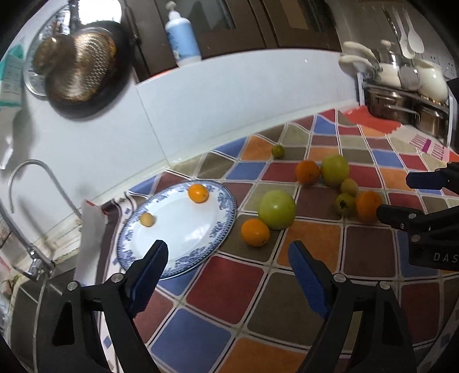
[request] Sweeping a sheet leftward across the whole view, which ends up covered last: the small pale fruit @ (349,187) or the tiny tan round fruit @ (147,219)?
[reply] The tiny tan round fruit
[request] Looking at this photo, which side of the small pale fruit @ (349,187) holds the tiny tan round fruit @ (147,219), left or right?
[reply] Left
